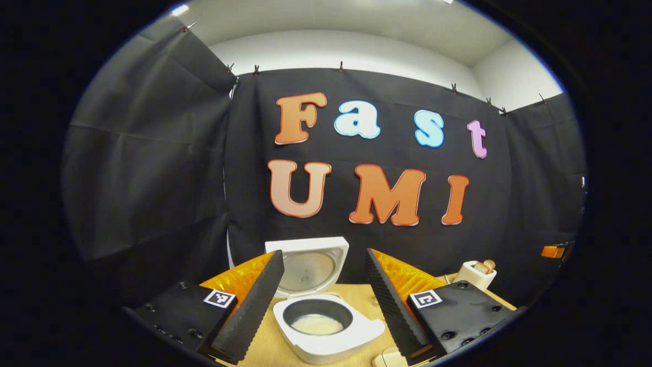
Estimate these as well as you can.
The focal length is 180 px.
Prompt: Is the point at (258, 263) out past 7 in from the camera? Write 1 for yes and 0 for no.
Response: 0

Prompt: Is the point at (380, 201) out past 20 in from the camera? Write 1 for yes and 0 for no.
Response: 1

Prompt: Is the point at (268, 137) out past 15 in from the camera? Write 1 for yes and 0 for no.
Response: 1

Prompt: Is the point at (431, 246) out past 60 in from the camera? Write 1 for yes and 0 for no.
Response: 0

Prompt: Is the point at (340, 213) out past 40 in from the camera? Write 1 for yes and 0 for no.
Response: 0

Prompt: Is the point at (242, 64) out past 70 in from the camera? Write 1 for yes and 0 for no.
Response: 0

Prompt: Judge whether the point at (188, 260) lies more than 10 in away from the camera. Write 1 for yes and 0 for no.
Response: 1

